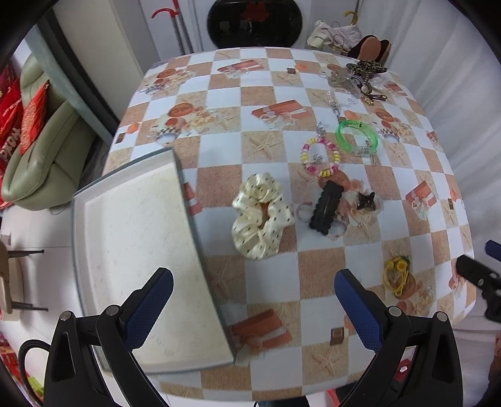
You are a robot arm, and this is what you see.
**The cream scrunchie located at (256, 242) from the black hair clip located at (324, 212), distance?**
Around 9.7 cm, point to point.

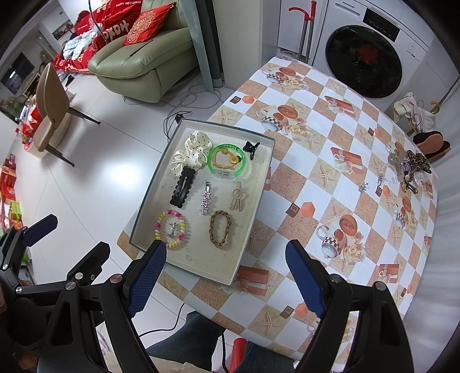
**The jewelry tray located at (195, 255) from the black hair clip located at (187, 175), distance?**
Around 15.4 cm, point to point.

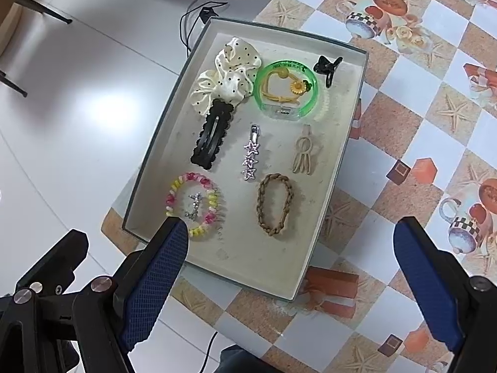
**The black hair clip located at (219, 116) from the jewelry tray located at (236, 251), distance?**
Around 15.3 cm, point to point.

